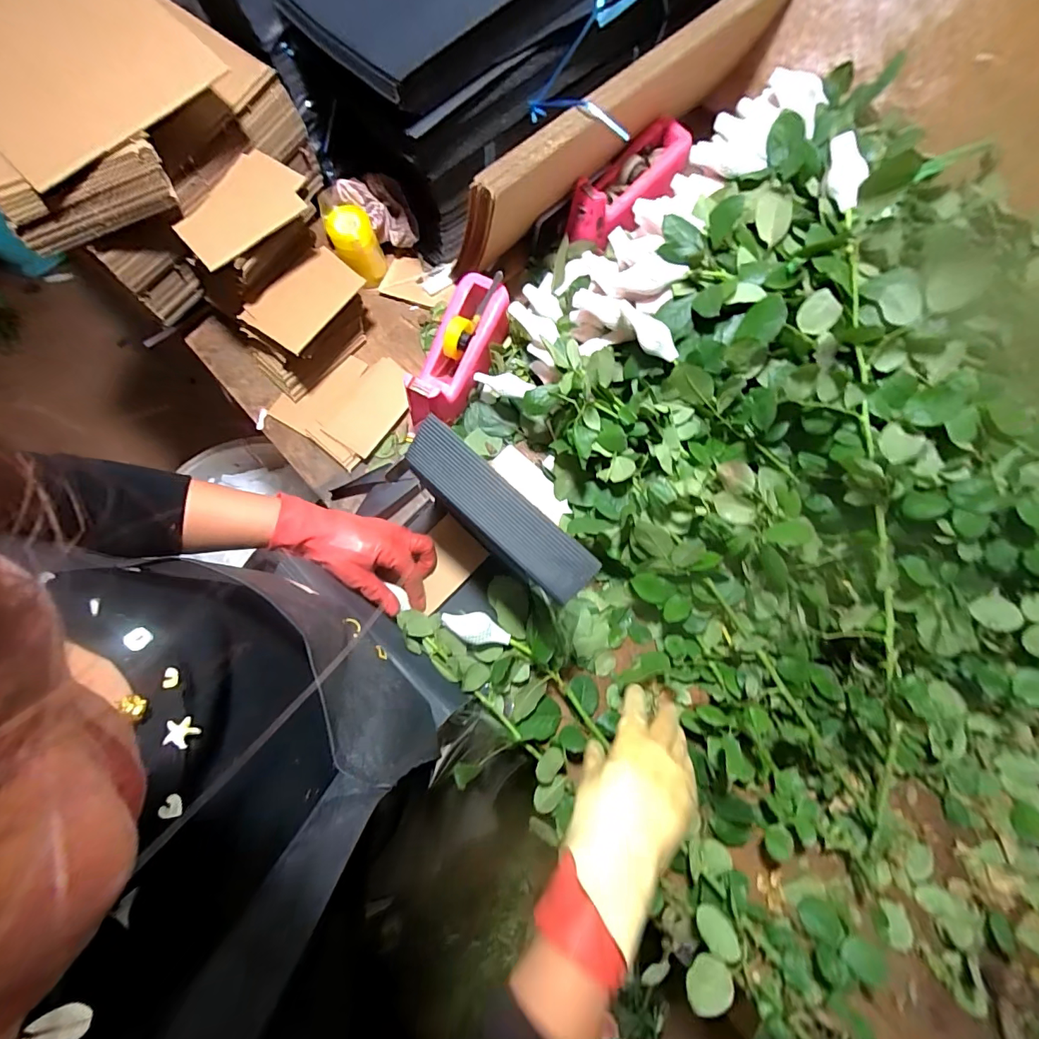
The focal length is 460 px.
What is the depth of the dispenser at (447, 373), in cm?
59.5
